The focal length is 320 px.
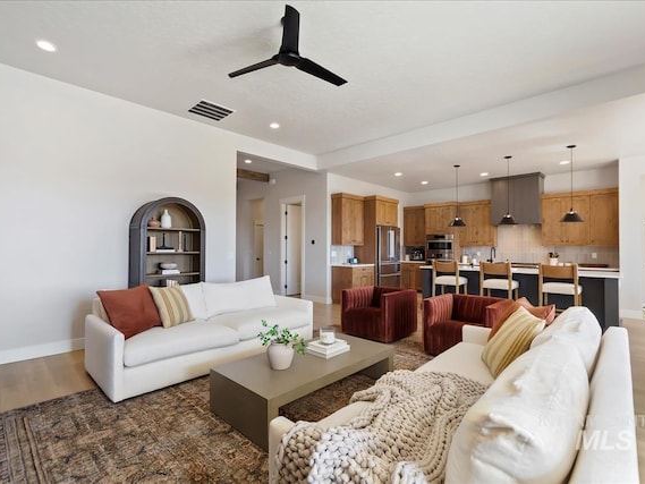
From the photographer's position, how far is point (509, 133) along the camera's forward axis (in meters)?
4.60

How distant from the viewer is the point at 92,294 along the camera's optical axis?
13.1 feet

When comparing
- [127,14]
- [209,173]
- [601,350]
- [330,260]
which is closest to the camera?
[601,350]

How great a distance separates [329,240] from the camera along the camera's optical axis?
711 centimetres

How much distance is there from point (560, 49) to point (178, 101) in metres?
4.34

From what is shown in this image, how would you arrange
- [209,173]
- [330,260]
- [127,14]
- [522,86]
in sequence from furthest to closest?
1. [330,260]
2. [209,173]
3. [522,86]
4. [127,14]

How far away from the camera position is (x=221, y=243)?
533cm

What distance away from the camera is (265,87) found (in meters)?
3.85

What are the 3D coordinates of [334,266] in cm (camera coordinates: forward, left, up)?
(716, -27, -55)

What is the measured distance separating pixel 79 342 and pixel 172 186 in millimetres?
2367

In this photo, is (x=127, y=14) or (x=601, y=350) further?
(x=127, y=14)

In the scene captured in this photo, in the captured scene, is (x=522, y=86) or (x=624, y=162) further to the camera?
(x=624, y=162)

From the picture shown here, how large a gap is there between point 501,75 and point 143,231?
463cm

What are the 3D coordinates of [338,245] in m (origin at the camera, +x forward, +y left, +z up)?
(7.33, -0.35, -0.08)

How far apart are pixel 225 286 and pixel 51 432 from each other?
2065 millimetres

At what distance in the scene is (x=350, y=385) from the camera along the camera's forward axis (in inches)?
112

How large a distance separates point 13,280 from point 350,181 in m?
6.14

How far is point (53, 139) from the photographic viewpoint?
147 inches

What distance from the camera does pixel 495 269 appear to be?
4.94 meters

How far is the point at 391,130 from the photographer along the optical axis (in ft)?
17.3

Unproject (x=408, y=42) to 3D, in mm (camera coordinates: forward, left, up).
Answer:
(3016, -798, 1858)

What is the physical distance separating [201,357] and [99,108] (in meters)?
3.44

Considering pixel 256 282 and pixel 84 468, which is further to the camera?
pixel 256 282
